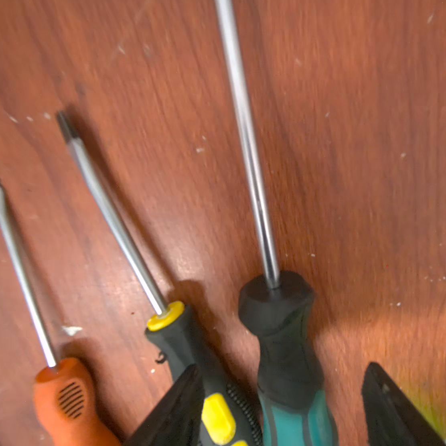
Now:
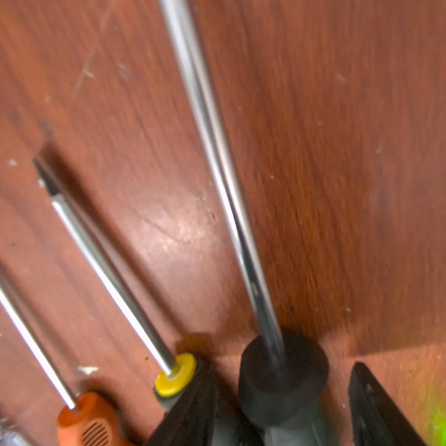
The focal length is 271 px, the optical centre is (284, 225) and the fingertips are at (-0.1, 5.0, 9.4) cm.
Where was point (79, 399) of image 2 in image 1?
[59, 361]
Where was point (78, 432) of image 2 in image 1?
[56, 388]
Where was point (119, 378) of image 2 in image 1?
[102, 339]
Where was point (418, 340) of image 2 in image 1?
[372, 287]
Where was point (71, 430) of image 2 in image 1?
[49, 385]
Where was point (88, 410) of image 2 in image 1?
[68, 370]
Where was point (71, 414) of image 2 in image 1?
[51, 372]
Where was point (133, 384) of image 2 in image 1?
[114, 347]
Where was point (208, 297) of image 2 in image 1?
[197, 241]
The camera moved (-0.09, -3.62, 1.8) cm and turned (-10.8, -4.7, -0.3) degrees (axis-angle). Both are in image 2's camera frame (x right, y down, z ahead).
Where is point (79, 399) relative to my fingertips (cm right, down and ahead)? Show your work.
In image 1: (59, 361)
Lens distortion: small
Without the rotation = (59, 361) rotated by (10.8, 4.7, 0.3) degrees = (107, 295)
Disparity in y = 295 − 399 = -104 px
Pixels from centre = 295 − 225 = 70 px
Depth = (focal length × move down − pixels from centre × move ahead) ÷ disparity = (271 × (-3.62) − 70 × 1.8) ÷ (-104) = (-981.02 − 126) ÷ (-104) = -1107.02 ÷ (-104) = 10.6 cm
Right of the camera ≈ -8.0 cm
Down from the camera ≈ 6.4 cm
Offset = (right, down, depth) − fingertips = (-8.0, 6.4, 10.6) − (-0.1, 5.0, 9.4) = (-7.9, 1.4, 1.2) cm
Between the fingers? no
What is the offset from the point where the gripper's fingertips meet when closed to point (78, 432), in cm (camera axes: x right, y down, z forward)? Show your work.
In image 1: (56, 388)
Lens distortion: small
Without the rotation = (56, 388) rotated by (10.8, 4.7, 0.3) degrees = (108, 317)
Disparity in y = 317 − 432 = -115 px
Pixels from centre = 317 − 225 = 92 px
Depth = (focal length × move down − pixels from centre × move ahead) ÷ disparity = (271 × (-3.62) − 92 × 1.8) ÷ (-115) = (-981.02 − 165.6) ÷ (-115) = -1146.62 ÷ (-115) = 10.0 cm
Right of the camera ≈ -7.6 cm
Down from the camera ≈ 7.2 cm
Offset = (right, down, depth) − fingertips = (-7.6, 7.2, 10.0) − (-0.1, 5.0, 9.4) = (-7.5, 2.2, 0.6) cm
Between the fingers? no
